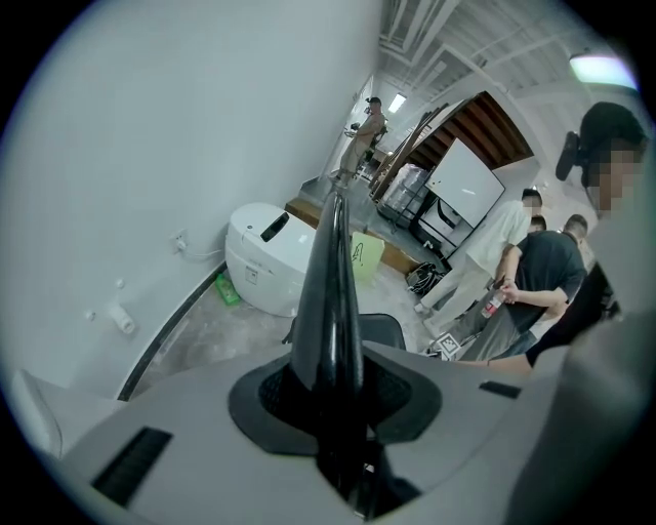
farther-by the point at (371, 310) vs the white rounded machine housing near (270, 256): 0.74 m.
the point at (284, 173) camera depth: 1.17 m.
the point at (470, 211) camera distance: 1.89 m.
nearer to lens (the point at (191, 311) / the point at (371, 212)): The point at (191, 311).
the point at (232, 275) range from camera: 0.71 m.
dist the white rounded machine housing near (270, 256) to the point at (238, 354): 0.54 m.
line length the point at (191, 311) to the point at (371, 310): 1.32 m.
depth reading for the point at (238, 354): 0.66 m.
